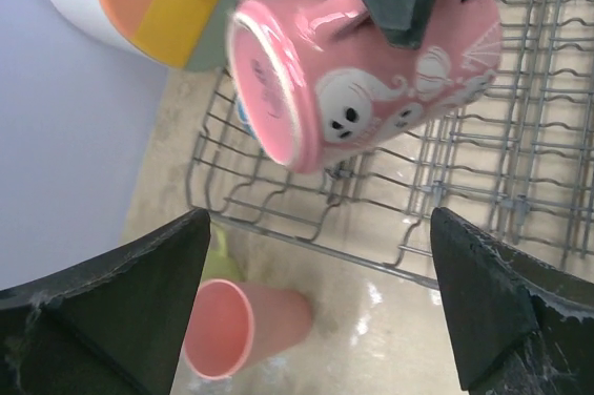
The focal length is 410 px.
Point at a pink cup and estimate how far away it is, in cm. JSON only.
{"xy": [223, 321], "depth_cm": 43.1}
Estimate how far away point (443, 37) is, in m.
0.182
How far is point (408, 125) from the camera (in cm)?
19.6
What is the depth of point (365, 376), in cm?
42.7
